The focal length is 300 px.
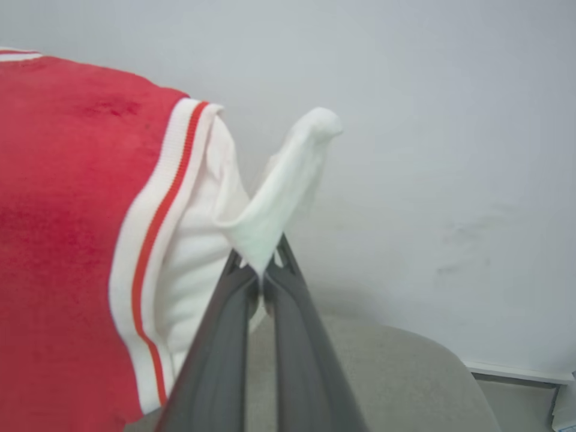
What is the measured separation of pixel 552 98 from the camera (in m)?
0.365

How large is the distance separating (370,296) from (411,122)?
1.158ft

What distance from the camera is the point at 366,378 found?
0.364m

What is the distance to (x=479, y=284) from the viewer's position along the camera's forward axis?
57.5 cm

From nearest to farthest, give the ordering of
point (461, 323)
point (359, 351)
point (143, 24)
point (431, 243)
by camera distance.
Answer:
point (143, 24), point (359, 351), point (431, 243), point (461, 323)

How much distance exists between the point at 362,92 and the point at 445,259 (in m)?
0.339

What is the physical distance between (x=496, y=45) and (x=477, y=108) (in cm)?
6.9

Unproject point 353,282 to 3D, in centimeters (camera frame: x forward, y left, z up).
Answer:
(57.8, -12.4, -12.8)

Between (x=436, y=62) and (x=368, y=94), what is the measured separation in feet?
0.258

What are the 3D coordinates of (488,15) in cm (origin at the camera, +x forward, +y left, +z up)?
(31.2, -20.9, 20.9)

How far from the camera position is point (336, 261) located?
542 millimetres

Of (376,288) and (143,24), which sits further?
(376,288)

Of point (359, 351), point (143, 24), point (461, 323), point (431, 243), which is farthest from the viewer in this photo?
point (461, 323)

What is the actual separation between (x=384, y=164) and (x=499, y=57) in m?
0.168

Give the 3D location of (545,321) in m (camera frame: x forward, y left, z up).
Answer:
(0.645, -0.539, -0.221)

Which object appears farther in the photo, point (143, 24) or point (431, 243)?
point (431, 243)

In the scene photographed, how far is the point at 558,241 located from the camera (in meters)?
0.508

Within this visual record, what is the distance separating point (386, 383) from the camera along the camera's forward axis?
367 mm

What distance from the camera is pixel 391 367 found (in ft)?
1.275

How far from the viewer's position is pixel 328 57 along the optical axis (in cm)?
33.5

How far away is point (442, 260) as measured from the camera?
537 millimetres

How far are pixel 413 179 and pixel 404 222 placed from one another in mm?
80
